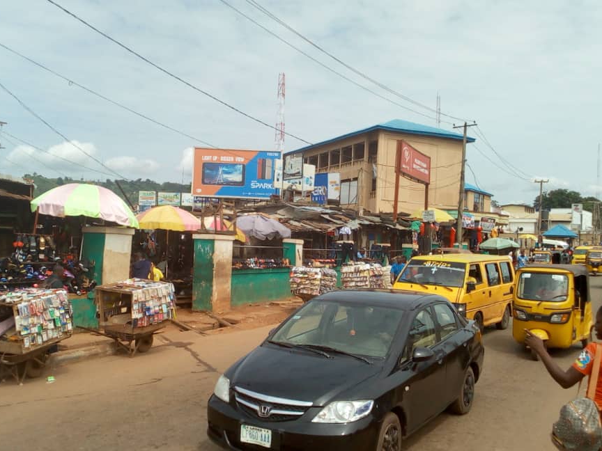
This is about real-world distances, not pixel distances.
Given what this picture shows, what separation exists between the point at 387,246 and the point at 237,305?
12.1m

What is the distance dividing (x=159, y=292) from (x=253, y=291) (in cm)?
682

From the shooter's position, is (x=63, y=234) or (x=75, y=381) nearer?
(x=75, y=381)

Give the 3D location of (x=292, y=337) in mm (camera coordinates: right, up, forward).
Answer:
(-94, -1183, 5033)

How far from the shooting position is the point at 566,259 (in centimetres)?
4172

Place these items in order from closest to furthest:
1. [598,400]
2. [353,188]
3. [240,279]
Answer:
[598,400]
[240,279]
[353,188]

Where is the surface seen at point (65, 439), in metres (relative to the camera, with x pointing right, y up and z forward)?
(-2.44, -2.22, 4.81)

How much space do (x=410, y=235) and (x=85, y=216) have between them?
2118 centimetres

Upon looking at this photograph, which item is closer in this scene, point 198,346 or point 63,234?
point 198,346

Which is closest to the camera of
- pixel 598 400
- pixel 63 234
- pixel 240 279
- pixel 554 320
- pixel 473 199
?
pixel 598 400

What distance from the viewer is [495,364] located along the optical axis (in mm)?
8779

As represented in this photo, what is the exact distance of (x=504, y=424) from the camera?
566cm

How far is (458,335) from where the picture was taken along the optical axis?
5.82 meters

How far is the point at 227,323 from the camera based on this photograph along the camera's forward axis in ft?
38.9

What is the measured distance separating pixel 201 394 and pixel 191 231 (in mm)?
10586

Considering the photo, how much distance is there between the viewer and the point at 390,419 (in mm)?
4056

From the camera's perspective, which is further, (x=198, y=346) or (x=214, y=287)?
(x=214, y=287)

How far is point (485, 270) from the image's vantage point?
11.6m

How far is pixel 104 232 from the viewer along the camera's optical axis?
1044 centimetres

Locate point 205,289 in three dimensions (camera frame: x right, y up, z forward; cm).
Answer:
(-268, -178, 1318)

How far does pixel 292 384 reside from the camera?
3943 mm

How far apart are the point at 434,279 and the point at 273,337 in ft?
21.7

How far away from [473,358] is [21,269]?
8.70 metres
